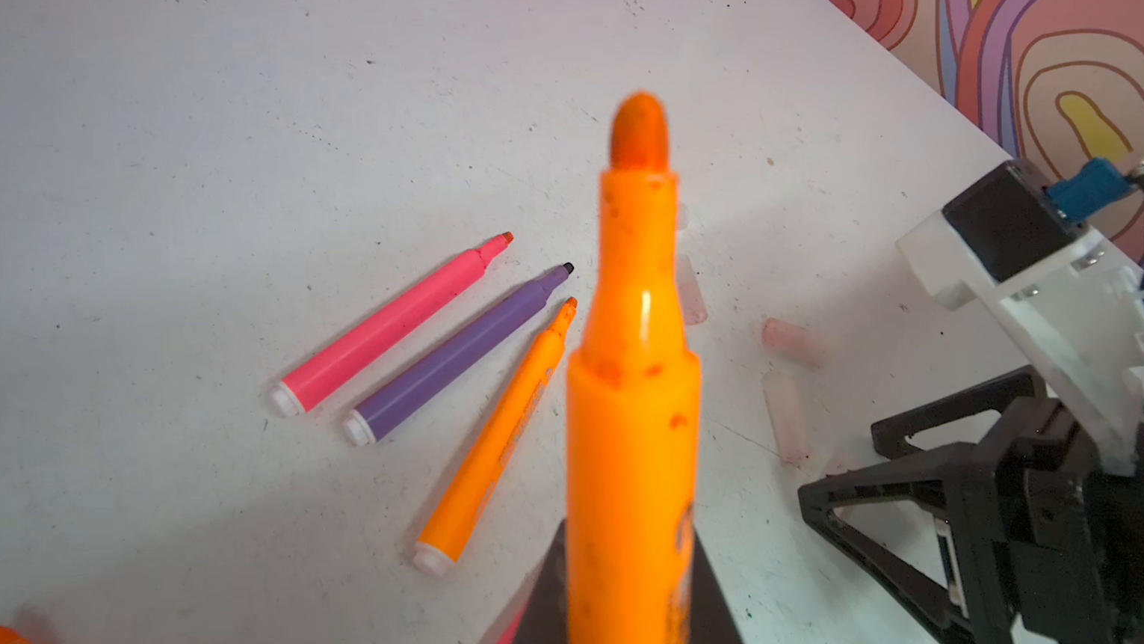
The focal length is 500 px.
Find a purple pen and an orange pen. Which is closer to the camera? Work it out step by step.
Purple pen: pixel (398, 399), depth: about 19.7 cm
Orange pen: pixel (632, 439), depth: about 5.1 cm
Compare the depths: 5.1 < 19.7
Answer: orange pen
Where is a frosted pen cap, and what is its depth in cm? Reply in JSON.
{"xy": [353, 424], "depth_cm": 18.7}
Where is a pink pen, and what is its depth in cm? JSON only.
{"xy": [333, 368], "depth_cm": 19.7}
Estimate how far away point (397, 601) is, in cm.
17.2
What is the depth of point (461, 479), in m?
0.189
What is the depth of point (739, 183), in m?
0.362
